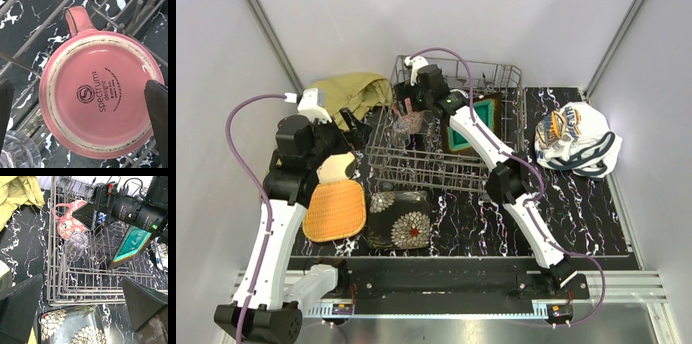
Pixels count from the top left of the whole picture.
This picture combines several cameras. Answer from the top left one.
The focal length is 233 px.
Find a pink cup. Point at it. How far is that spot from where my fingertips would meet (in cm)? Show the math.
Where the fingertips would meet: at (77, 85), depth ≈ 14.9 cm
Pink cup: at (99, 97), depth ≈ 15.7 cm
Forward = object depth − fingertip depth = 15.7 − 14.9 = 0.8 cm
Right of the fingertips ≈ 1.4 cm
Down from the fingertips ≈ 0.9 cm
Total distance = √(forward² + right² + down²) = √(0.8² + 1.4² + 0.9²) = 1.8 cm
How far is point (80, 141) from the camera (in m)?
0.152
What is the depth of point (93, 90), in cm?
15.8
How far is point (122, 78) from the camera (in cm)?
15.8
